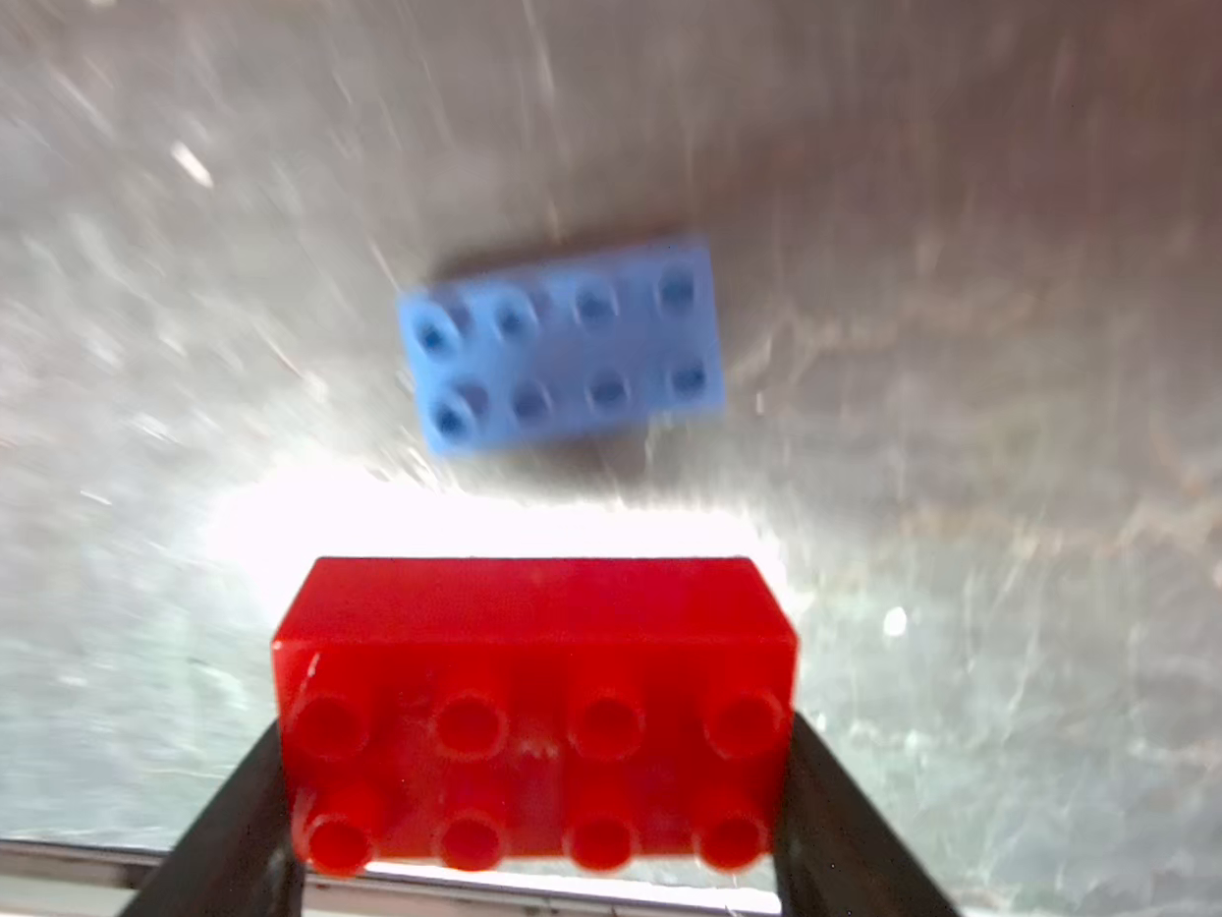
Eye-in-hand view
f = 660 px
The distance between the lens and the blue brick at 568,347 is 13.4cm.
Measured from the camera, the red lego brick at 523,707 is 8.1cm away.
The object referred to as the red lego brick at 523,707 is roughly 6.1cm long.
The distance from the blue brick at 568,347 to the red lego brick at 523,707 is 6.9cm.
